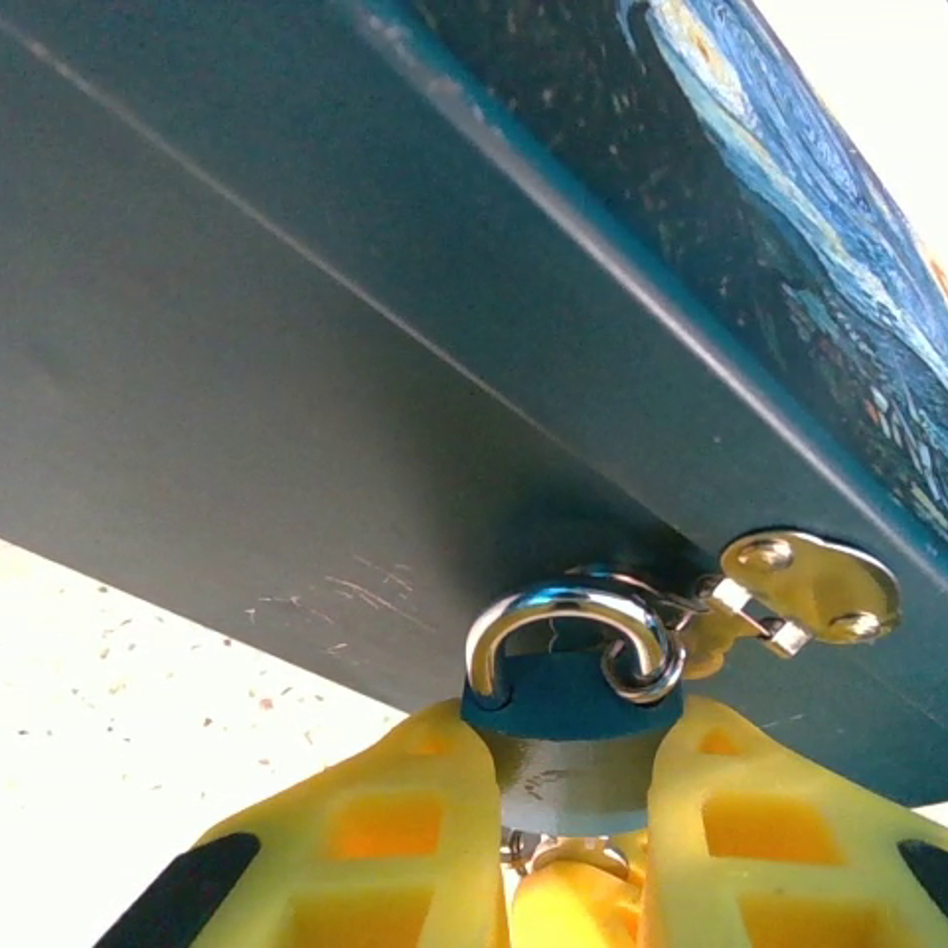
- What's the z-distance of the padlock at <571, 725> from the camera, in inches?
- 3.2 inches.
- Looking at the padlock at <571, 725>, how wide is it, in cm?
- Close to 2.4 centimeters.
